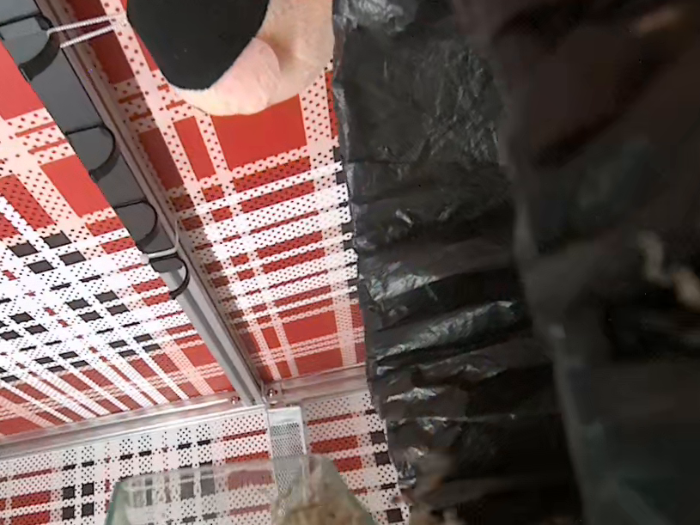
[request] Report the depth value at the spot at pixel (x=468, y=404). Answer in mm.
[reply] 246
[request] Relative to the camera, is the spot at pixel (x=27, y=186) farther off than the spot at pixel (x=472, y=285)? Return a boolean.
[reply] True
[request] Work out how far the spot at pixel (x=447, y=116) is from the camera's viewpoint. Answer in mm.
[reply] 243
